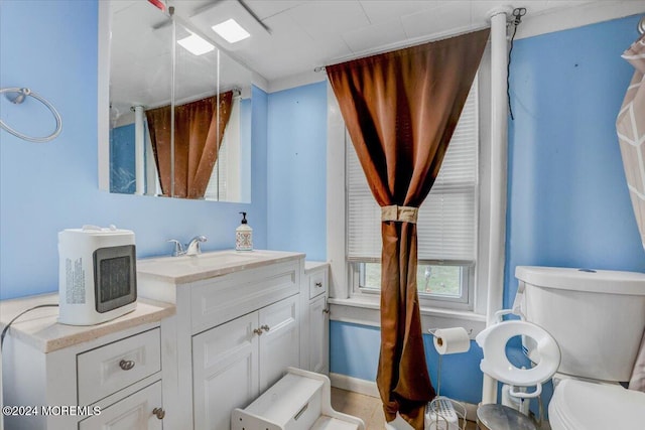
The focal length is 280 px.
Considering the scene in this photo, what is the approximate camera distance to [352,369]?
6.21 feet

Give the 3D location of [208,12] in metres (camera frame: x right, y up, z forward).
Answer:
(-0.59, 1.04, 1.44)

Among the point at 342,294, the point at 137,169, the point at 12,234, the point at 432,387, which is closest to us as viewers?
the point at 12,234

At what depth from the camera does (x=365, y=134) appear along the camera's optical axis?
176 cm

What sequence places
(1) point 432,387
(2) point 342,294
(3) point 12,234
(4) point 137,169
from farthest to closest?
(2) point 342,294 → (1) point 432,387 → (4) point 137,169 → (3) point 12,234

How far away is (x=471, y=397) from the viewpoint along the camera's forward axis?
63.5 inches

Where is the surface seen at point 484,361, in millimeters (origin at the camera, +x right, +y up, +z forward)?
(736, -665, 1278)

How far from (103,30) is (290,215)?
1.39m

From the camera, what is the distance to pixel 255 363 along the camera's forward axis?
4.33ft

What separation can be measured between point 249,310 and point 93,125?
1.04m

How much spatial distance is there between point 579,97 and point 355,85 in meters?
1.17

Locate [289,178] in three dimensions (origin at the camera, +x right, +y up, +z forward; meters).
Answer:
(-0.25, 0.27, 2.12)

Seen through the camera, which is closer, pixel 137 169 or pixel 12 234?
pixel 12 234

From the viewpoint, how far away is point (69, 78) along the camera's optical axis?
1114 mm

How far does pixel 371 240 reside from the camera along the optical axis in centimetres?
186

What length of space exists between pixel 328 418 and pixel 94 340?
1145mm

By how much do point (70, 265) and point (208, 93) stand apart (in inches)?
50.4

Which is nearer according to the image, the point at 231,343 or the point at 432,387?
the point at 231,343

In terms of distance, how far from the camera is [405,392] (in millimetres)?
1509

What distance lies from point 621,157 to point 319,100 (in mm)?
1671

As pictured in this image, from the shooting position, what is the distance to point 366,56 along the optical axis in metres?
1.81

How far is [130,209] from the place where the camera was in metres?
1.31

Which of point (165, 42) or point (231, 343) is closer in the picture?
point (231, 343)
